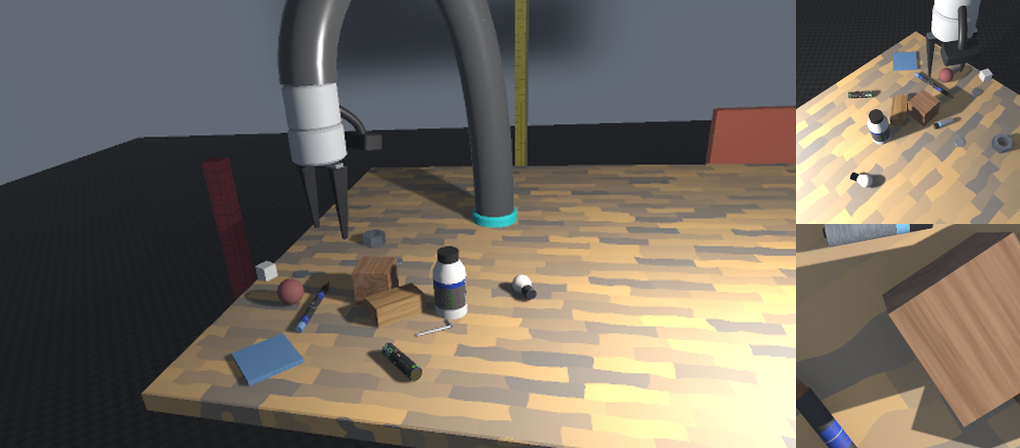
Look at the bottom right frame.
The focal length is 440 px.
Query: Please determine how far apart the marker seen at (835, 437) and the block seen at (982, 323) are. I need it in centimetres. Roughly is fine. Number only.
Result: 10
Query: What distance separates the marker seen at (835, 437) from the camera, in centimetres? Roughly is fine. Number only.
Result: 22
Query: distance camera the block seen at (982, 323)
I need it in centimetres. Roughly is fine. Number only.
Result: 17
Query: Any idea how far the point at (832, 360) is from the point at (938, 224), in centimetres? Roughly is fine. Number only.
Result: 9
